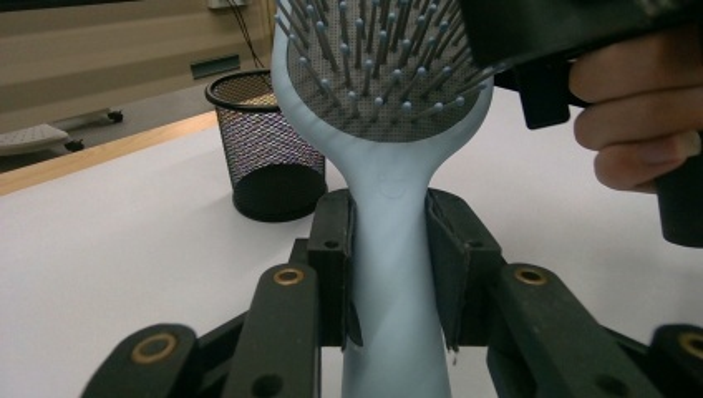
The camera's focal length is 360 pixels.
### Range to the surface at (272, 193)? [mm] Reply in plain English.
The distance from the camera to the surface at (272, 193) is 278mm.

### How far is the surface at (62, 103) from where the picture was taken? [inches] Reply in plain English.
In this image, the depth of the surface at (62, 103) is roughly 45in.

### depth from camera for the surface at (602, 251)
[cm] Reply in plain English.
The surface at (602, 251) sits 26cm from the camera.

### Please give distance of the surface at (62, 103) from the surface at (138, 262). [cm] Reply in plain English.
A straight line from the surface at (62, 103) to the surface at (138, 262) would be 124cm long.

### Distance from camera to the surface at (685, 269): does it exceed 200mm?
yes

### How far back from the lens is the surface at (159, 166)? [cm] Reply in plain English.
The surface at (159, 166) lies at roughly 36cm from the camera.

